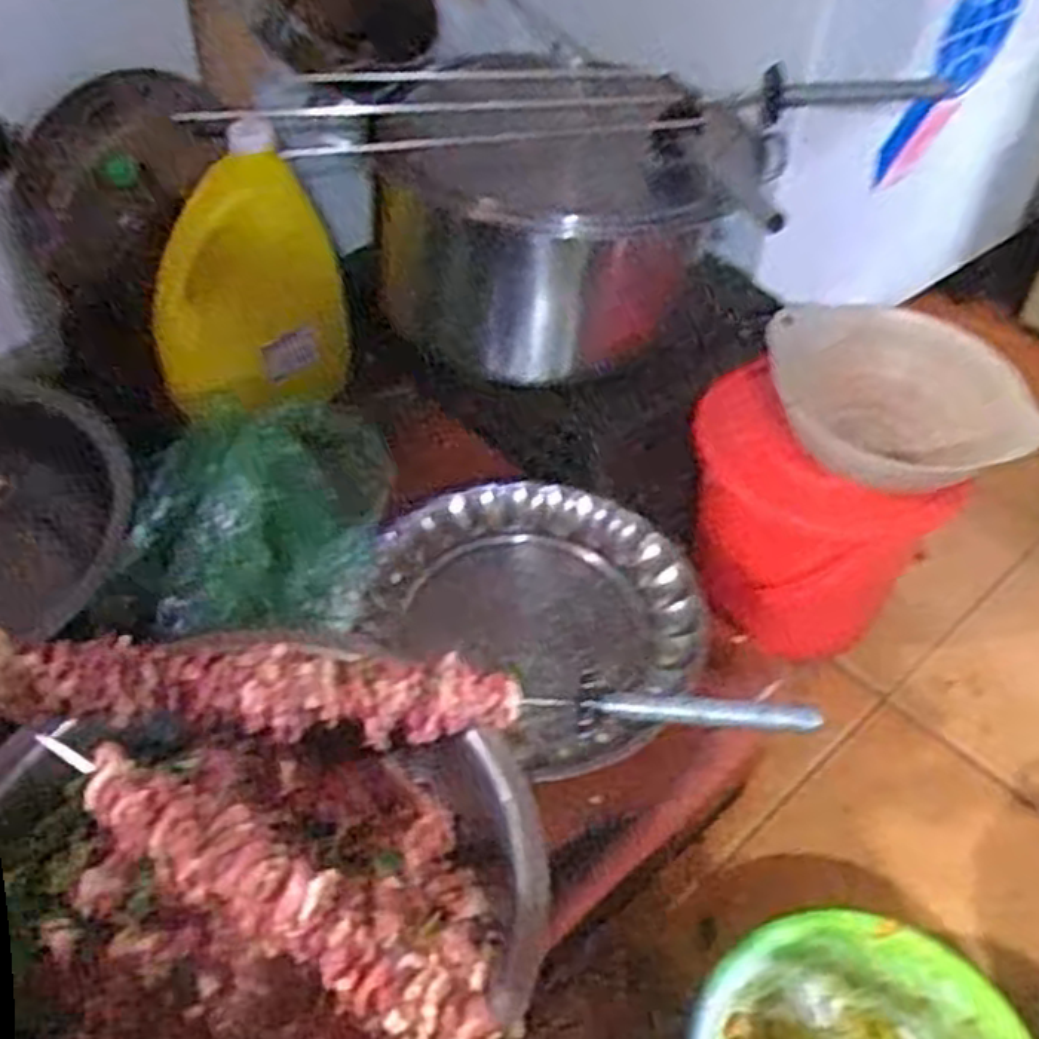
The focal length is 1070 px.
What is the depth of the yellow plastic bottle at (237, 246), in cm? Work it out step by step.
Opposite edges: (249, 113), (249, 408)
True size ≈ 29.1 cm
Size in pixels = 408 - 113 = 295 px
Depth = focal length * true size / size in pixels = 1070 * 29.1 / 295 = 105.5 cm
